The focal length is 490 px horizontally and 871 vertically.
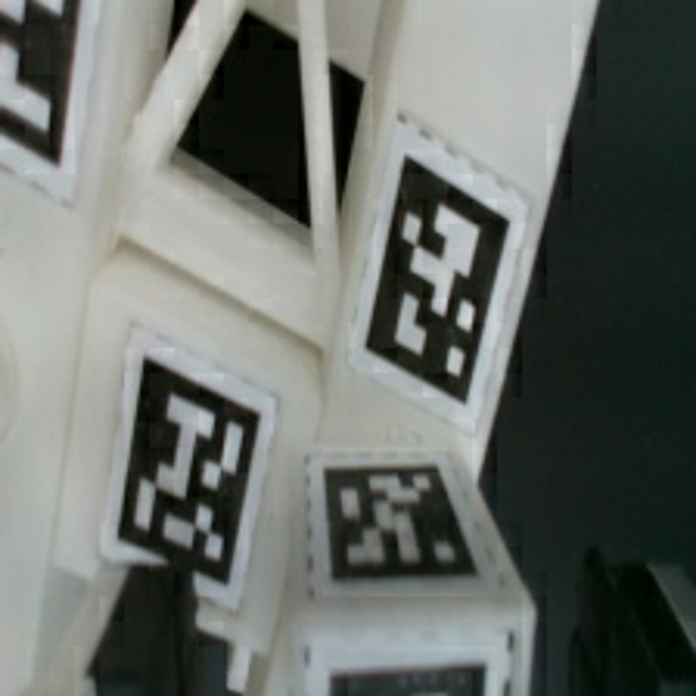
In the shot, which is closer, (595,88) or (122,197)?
(122,197)

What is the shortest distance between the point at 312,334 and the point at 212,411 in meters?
0.019

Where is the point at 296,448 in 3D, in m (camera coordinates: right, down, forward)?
(-0.010, 0.011, 0.086)

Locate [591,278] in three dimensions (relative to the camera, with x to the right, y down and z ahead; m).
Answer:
(0.090, -0.014, 0.185)

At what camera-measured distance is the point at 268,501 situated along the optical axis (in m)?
0.088

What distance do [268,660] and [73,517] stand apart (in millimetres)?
37

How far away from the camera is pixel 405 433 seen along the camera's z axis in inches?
3.45

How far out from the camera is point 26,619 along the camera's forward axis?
3.39 inches

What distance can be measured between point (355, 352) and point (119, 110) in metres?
0.044

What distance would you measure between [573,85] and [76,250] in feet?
0.267

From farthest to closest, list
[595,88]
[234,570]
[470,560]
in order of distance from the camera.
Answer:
[595,88] > [234,570] > [470,560]

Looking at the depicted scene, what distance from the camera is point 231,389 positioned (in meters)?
0.084

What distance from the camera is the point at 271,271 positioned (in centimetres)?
8.9

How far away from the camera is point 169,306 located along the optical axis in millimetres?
82

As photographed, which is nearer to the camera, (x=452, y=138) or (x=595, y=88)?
(x=452, y=138)

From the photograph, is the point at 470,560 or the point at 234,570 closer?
the point at 470,560

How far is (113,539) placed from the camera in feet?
0.280

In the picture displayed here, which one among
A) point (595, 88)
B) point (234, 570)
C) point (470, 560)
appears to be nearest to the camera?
point (470, 560)

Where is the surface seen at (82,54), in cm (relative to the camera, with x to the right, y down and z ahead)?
(-4.0, -2.4, 7.4)

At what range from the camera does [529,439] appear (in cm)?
19.3

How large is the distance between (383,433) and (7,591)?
6.7 cm

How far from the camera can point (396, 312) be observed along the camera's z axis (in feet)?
0.276
